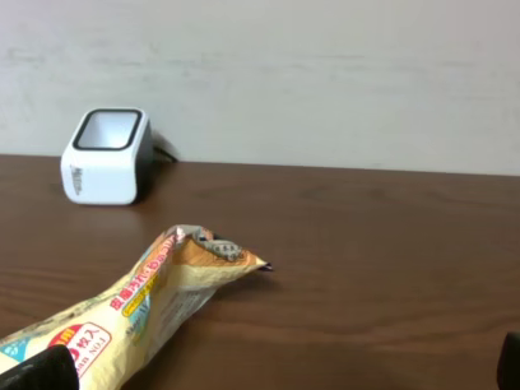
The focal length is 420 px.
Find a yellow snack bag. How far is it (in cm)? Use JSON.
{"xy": [117, 326], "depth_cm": 23.6}
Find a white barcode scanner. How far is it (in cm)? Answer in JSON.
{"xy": [108, 151], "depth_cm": 47.7}
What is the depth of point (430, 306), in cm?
35.6
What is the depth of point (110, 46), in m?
0.543
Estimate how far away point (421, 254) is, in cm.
42.2
